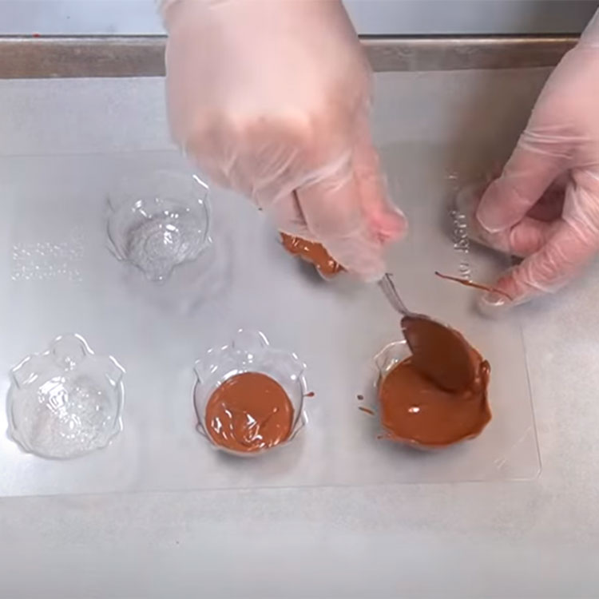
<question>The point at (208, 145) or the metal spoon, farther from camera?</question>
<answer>the metal spoon</answer>
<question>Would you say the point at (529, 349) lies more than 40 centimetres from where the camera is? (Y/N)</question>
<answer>Y</answer>
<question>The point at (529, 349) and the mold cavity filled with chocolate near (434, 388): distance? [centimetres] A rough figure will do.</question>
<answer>7 centimetres</answer>
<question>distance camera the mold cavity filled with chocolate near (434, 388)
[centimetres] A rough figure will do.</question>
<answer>71 centimetres</answer>
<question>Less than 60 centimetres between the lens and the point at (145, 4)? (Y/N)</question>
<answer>N</answer>
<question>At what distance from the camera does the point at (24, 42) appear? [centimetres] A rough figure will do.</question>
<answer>79 centimetres</answer>
